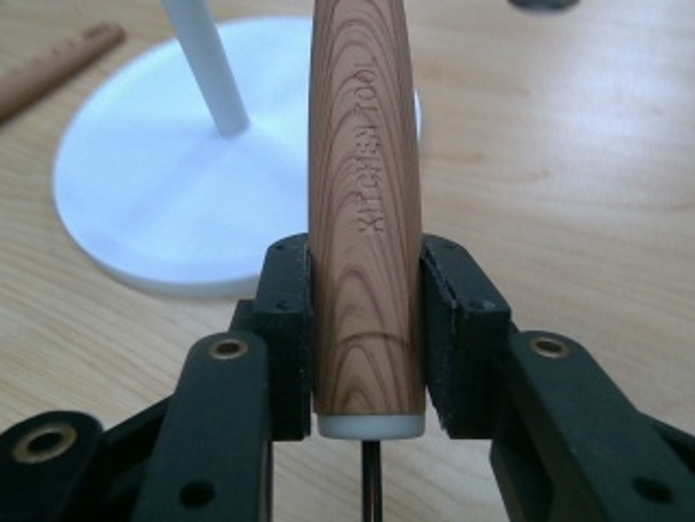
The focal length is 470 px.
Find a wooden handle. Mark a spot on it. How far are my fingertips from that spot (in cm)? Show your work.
Where the fingertips would meet: at (372, 288), depth ≈ 11.2 cm
Wooden handle: at (363, 218), depth ≈ 9.3 cm
Forward = object depth − fingertip depth = 9.3 − 11.2 = -1.9 cm
Right of the fingertips ≈ -0.3 cm
Down from the fingertips ≈ -1.5 cm
Distance = √(forward² + right² + down²) = √((-1.9)² + (-0.3)² + (-1.5)²) = 2.4 cm
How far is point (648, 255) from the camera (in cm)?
20.8
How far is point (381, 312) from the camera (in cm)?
9.0
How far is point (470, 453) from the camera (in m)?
0.17
